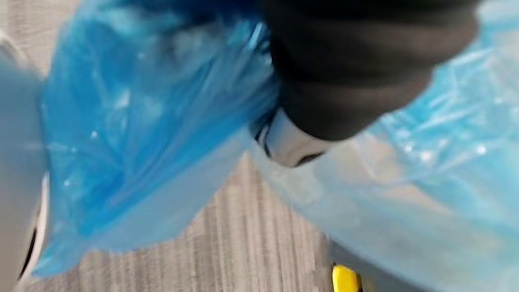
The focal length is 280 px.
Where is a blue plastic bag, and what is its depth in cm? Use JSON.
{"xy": [161, 79], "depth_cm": 8.1}
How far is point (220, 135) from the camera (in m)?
0.098
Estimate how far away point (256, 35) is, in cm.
7.6
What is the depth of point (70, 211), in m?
0.103
